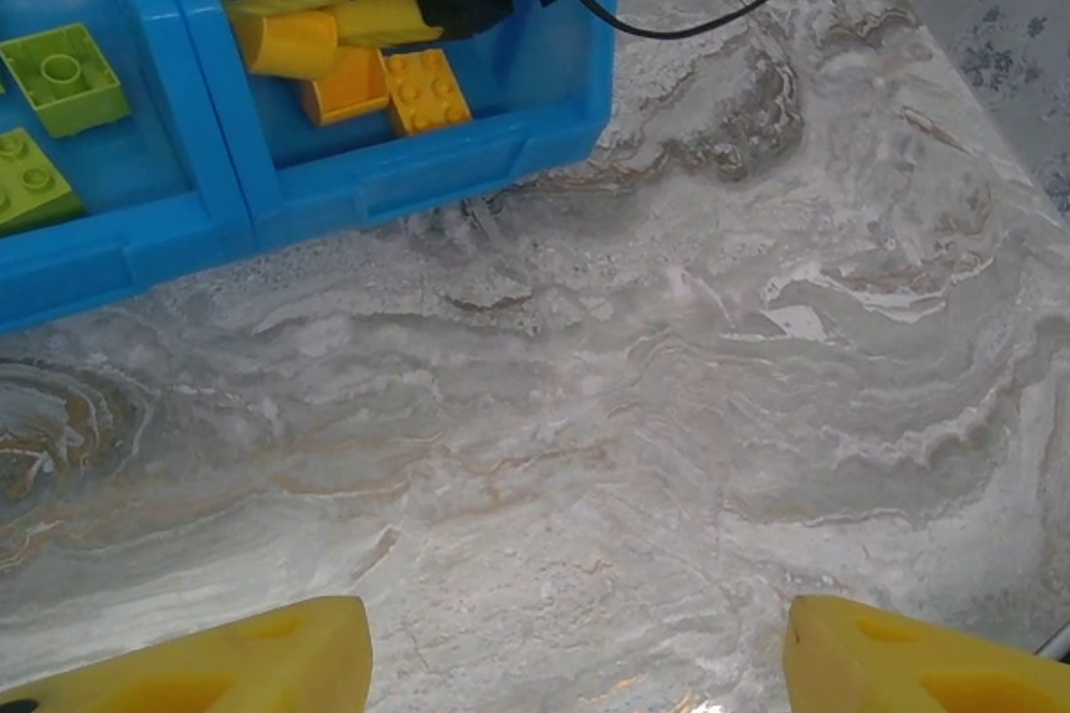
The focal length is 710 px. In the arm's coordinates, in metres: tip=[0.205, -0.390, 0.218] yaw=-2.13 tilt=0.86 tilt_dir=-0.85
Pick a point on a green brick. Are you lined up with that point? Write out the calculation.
Green brick: pixel (72, 89)
Where the gripper would land if lowered vertically: (415, 638)
Offset right in the picture ≈ -0.150 m
Offset up in the picture ≈ 0.198 m
Picture right, in the arm's axes = (cos(yaw), sin(yaw)) = (cos(-2.13), sin(-2.13)) = (-0.531, -0.848)
Picture up, in the arm's axes = (-sin(yaw), cos(yaw)) = (0.848, -0.531)
Move = offset right * picture right + offset up * picture up = -0.150 * (-0.531, -0.848) + 0.198 * (0.848, -0.531) = (0.248, 0.022) m
New position = tip + move = (0.205, -0.390) + (0.248, 0.022) = (0.453, -0.368) m
Distance to move = sqrt(0.248^2 + 0.022^2) = 0.249 m
Lined up (within 0.02 m)? 0.249 >= 0.02, so no
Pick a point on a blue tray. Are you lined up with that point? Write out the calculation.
Blue tray: pixel (152, 175)
Where the gripper would land if lowered vertically: (415, 638)
Offset right in the picture ≈ -0.123 m
Offset up in the picture ≈ 0.178 m
Picture right, in the arm's axes = (cos(yaw), sin(yaw)) = (cos(-2.13), sin(-2.13)) = (-0.531, -0.848)
Picture up, in the arm's axes = (-sin(yaw), cos(yaw)) = (0.848, -0.531)
Move = offset right * picture right + offset up * picture up = -0.123 * (-0.531, -0.848) + 0.178 * (0.848, -0.531) = (0.216, 0.010) m
New position = tip + move = (0.205, -0.390) + (0.216, 0.010) = (0.421, -0.380) m
Distance to move = sqrt(0.216^2 + 0.010^2) = 0.216 m
Lined up (within 0.02 m)? 0.216 >= 0.02, so no
